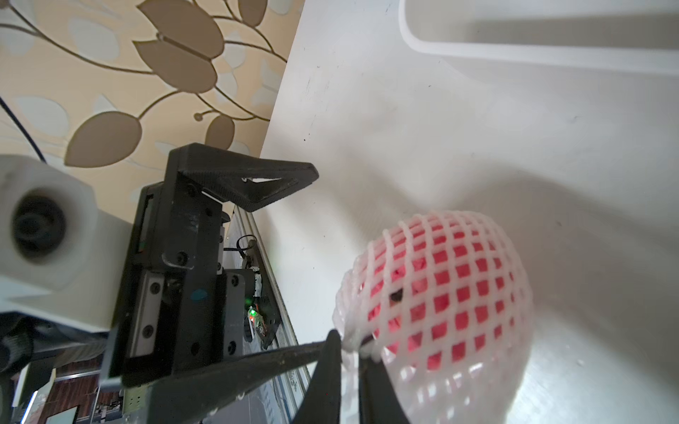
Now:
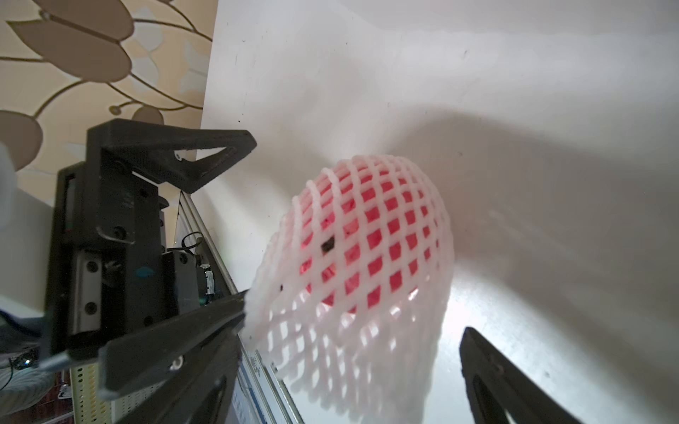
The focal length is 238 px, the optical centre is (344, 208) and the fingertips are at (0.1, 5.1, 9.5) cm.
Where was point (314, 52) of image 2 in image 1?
[392, 87]
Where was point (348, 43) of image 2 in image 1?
[431, 87]
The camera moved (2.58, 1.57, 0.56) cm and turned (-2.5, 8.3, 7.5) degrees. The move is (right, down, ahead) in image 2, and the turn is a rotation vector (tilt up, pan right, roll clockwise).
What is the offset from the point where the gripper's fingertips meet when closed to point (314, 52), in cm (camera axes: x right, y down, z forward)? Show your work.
In image 1: (392, 87)
Lens distortion: small
With the camera's turn undone = (392, 87) rotated by (2.5, -8.3, -7.5) degrees = (341, 72)
Disparity in x = 341 − 314 = 27 px
Pixels from centre = 341 − 344 = -3 px
Depth = (focal length × move right − pixels from centre × move ahead) / disparity = (238 × 2.58 − (-3) × 0.56) / 27 = (614.04 − (-1.68)) / 27 = 615.72 / 27 = 22.8 cm
Right of the camera ≈ -2.9 cm
Down from the camera ≈ -14.0 cm
Offset = (right, down, depth) − fingertips = (-2.9, -14.0, 22.8) − (0.1, 5.1, 9.5) = (-3.0, -19.1, 13.3) cm
Between the fingers? no
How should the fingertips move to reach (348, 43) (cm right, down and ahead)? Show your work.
In image 1: (431, 87)
Lens distortion: small
With the camera's turn undone = (431, 87) rotated by (2.5, -8.3, -7.5) degrees = (379, 70)
Disparity in x = 379 − 348 = 31 px
Pixels from centre = 379 − 344 = 35 px
Depth = (focal length × move right − pixels from centre × move ahead) / disparity = (238 × 2.58 − 35 × 0.56) / 31 = (614.04 − 19.6) / 31 = 594.44 / 31 = 19.2 cm
Right of the camera ≈ 0.2 cm
Down from the camera ≈ -12.4 cm
Offset = (right, down, depth) − fingertips = (0.2, -12.4, 19.2) − (0.1, 5.1, 9.5) = (0.1, -17.5, 9.7) cm
Between the fingers? no
